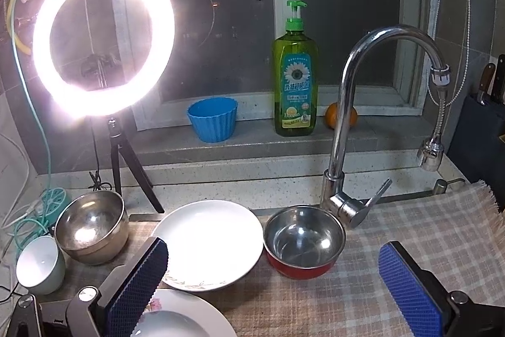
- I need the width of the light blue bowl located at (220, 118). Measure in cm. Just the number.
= 9.7
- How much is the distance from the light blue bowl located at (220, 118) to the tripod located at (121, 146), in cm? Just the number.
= 20.5
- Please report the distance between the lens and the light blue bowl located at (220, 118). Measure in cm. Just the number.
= 50.4
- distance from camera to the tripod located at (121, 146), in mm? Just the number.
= 414
